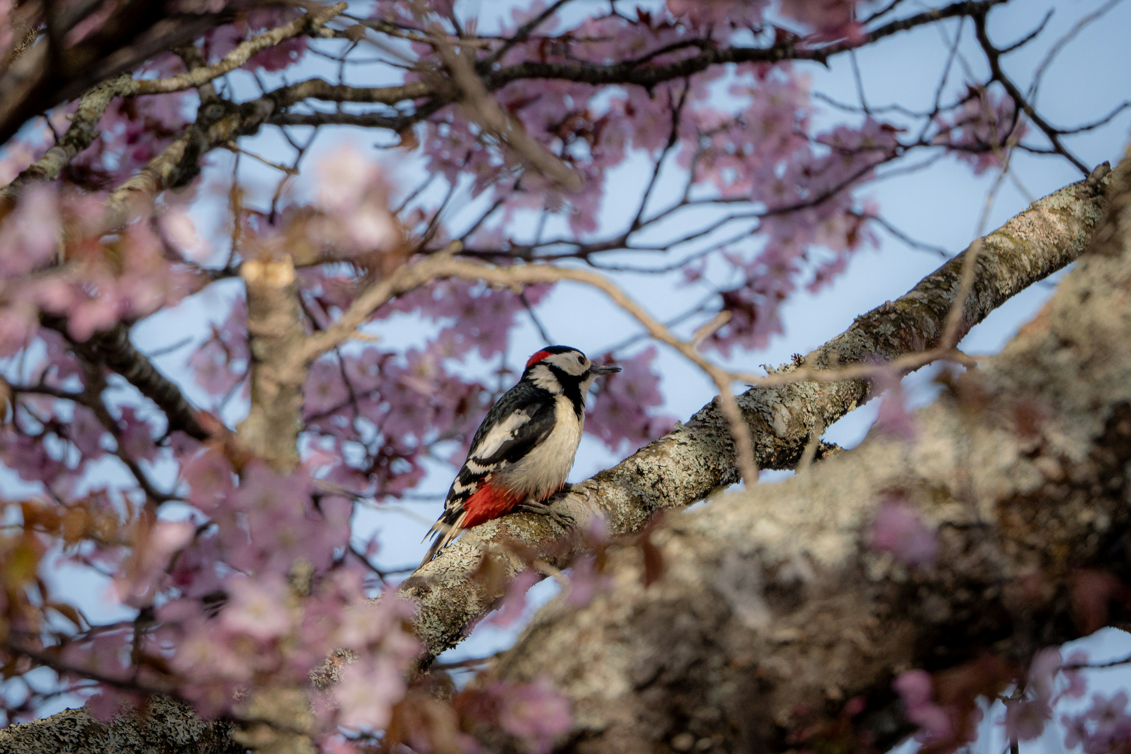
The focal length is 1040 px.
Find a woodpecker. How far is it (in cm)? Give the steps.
Location: (523, 446)
Edge pixels: (423, 563), (586, 357)
Span in the image = √((586 − 423)² + (563 − 357)²) = 263 px
True span ≈ 21.4 cm
Distance = focal length × true span / span in the image = 1040 × 21.4 / 263 = 84.6 cm
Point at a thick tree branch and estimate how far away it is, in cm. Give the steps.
Location: (762, 414)
Edge pixels: (417, 623), (1102, 205)
Span in the image = √((1102 − 417)² + (623 − 205)²) = 802 px
True span ≈ 55.0 cm
Distance = focal length × true span / span in the image = 1040 × 55.0 / 802 = 71.3 cm
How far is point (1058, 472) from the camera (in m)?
0.401
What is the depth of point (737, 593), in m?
0.408
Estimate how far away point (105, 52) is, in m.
0.398
